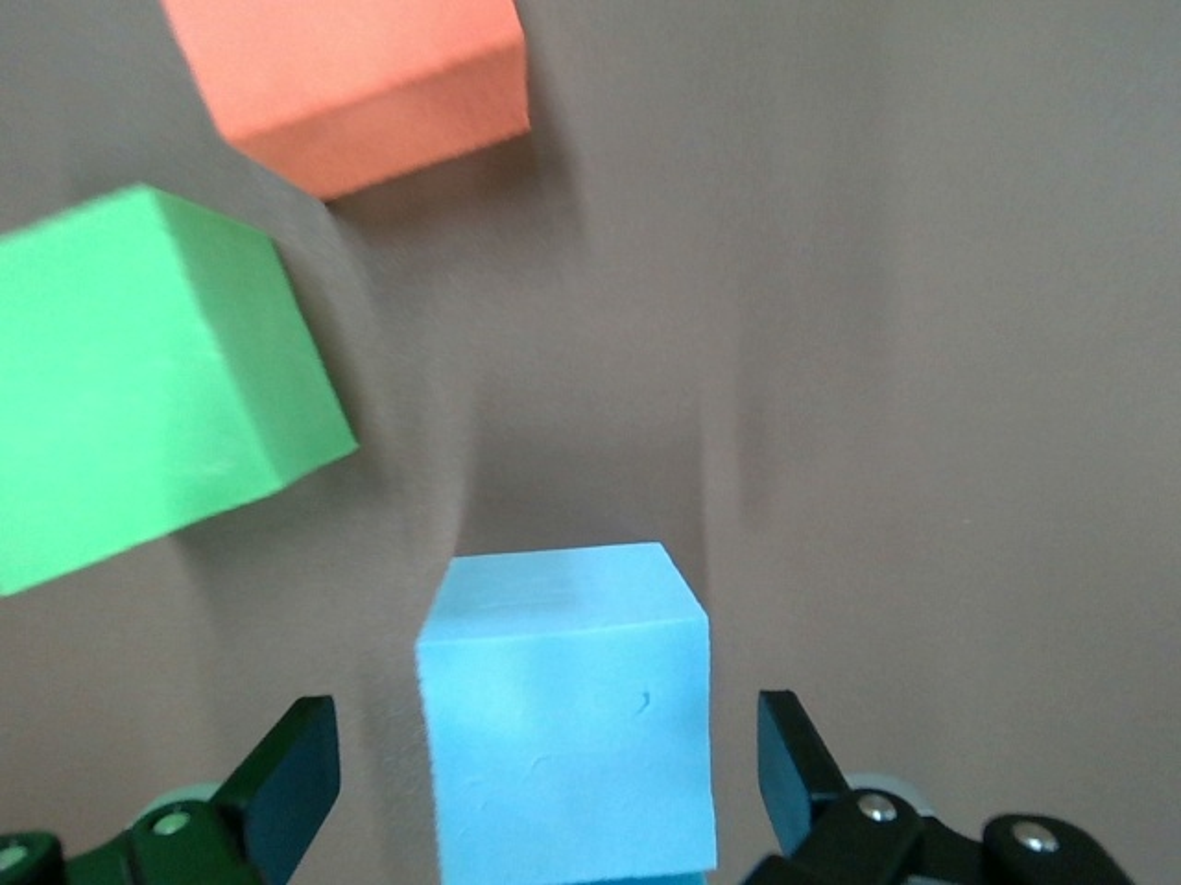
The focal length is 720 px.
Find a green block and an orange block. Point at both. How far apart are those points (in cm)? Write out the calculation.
Green block: pixel (167, 391), depth ~ 13.6 cm
Orange block: pixel (342, 93), depth ~ 13.3 cm
Offset across the image ~ 6.6 cm
Depth offset = 13.6 - 13.3 = 0.3 cm
Total distance = sqrt(offset across the image**2 + depth offset**2) = sqrt(6.6**2 + 0.3**2) = 6.6 cm
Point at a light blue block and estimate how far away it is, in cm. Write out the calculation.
Location: (563, 659)
Edges: (427, 721), (707, 711)
Apparent size = sqrt((707 - 427)**2 + (721 - 711)**2) = 280 px
True size ~ 5.9 cm
Depth = focal length * true size / apparent size = 720 * 5.9 / 280 = 15.2 cm
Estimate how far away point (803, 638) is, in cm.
21.6
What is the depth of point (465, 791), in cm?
15.2
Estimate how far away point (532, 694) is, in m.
0.150
